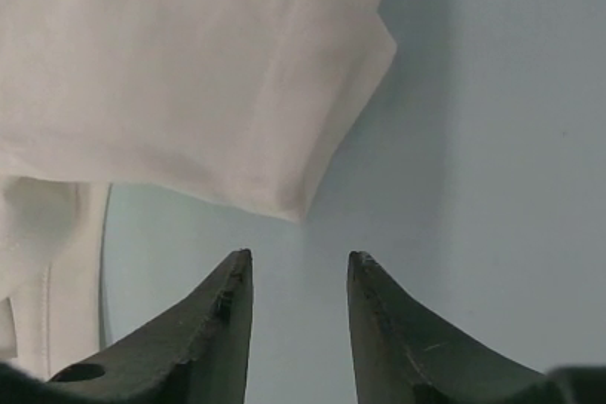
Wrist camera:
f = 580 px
The cream-white t-shirt seen at (147, 42) is located 7.3 cm from the end effector's fingertips.
